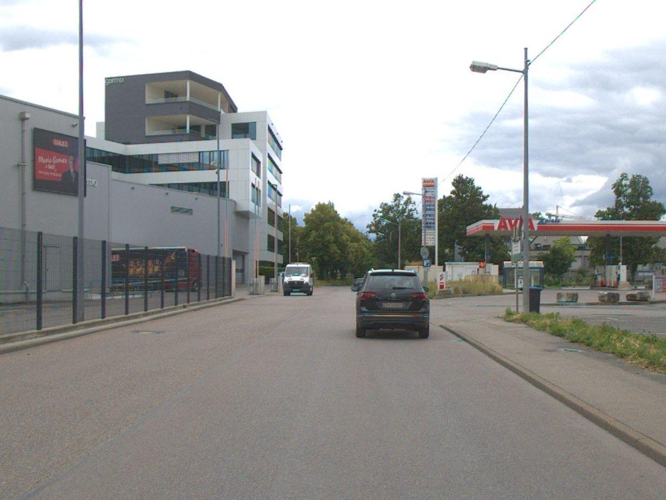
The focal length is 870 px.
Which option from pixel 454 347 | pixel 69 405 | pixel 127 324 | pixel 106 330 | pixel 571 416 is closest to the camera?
pixel 571 416

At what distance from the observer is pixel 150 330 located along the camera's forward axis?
2417cm

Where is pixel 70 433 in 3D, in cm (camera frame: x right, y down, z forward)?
(-253, 169, 856)

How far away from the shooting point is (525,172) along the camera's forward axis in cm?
2692

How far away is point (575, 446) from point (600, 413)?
5.15 feet

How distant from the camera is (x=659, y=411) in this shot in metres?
9.28

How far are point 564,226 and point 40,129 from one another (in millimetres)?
42698

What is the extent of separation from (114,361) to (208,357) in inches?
69.7

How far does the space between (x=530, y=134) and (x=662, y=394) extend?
683 inches

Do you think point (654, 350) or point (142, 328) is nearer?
point (654, 350)

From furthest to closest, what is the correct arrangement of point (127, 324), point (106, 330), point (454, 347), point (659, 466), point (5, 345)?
1. point (127, 324)
2. point (106, 330)
3. point (454, 347)
4. point (5, 345)
5. point (659, 466)

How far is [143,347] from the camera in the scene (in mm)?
18477

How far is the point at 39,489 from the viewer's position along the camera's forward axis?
640 centimetres

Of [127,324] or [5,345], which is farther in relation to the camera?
[127,324]

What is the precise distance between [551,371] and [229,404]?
540 centimetres

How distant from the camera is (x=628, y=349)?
50.9 feet

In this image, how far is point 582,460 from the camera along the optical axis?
730 cm

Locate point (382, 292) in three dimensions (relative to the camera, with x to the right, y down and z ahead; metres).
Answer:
(1.16, 0.96, 20.48)

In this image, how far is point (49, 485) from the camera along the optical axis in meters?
6.54

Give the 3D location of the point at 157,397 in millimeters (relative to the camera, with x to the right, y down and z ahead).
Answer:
(-2198, 1760, 11080)

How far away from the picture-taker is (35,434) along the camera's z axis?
8.59 metres

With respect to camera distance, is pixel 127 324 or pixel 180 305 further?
pixel 180 305

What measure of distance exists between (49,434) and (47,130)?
40.1m
